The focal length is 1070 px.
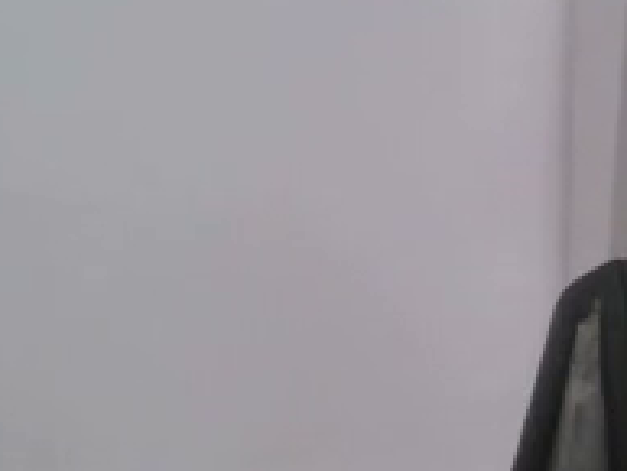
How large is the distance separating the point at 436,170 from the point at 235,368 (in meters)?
0.288

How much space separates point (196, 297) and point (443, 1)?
13.54 inches

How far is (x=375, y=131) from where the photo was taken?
2.616 ft

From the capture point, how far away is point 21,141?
0.849m

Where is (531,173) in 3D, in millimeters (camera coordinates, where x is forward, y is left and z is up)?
(801, -165, 48)

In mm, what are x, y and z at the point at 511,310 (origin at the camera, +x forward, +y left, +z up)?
(890, -167, -63)

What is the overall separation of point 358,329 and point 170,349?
16.9 centimetres

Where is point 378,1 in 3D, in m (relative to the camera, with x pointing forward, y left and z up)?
(0.737, -0.046, 0.157)

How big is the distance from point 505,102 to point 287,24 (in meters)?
0.160

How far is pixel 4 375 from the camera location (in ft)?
3.336

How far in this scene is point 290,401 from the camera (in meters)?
0.998

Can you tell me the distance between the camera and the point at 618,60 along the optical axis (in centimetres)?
39.4

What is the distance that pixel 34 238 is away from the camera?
2.975ft

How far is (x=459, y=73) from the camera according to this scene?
758 mm

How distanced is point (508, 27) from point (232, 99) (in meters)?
0.207

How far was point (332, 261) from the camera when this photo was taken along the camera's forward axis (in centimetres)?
88.1

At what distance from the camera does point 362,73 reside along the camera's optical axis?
2.531ft
